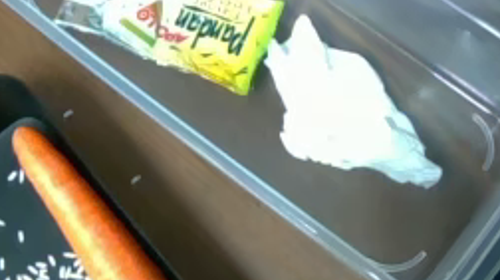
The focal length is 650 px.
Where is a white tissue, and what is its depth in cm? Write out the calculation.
Pixel: (348, 130)
Edges: (290, 154), (384, 88)
Size in pixels = √((384 − 290)² + (154 − 88)²) = 115 px
Real size ≈ 5.8 cm
Depth = focal length × real size ÷ size in pixels = 650 × 5.8 ÷ 115 = 32.8 cm
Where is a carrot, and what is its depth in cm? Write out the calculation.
Pixel: (127, 279)
Edges: (73, 249), (119, 217)
Size in pixels = √((119 − 73)² + (249 − 217)²) = 56 px
Real size ≈ 2.7 cm
Depth = focal length × real size ÷ size in pixels = 650 × 2.7 ÷ 56 = 31.3 cm
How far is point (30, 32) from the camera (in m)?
0.378
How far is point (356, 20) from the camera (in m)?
0.363
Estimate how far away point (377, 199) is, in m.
0.337
